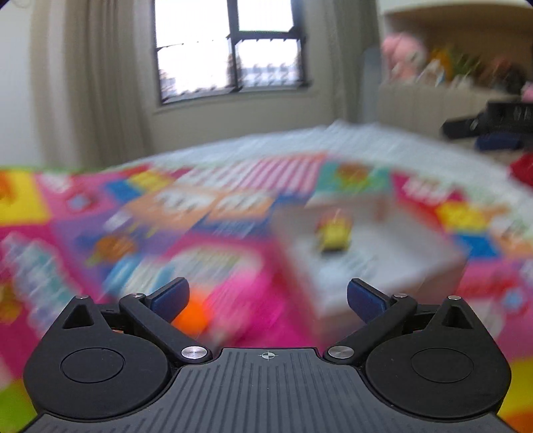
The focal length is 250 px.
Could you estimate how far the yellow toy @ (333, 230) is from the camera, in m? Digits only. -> 0.350
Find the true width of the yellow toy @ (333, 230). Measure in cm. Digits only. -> 5.2
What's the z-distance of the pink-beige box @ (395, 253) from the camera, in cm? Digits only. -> 34.1
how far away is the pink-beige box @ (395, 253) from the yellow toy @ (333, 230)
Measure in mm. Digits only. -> 104
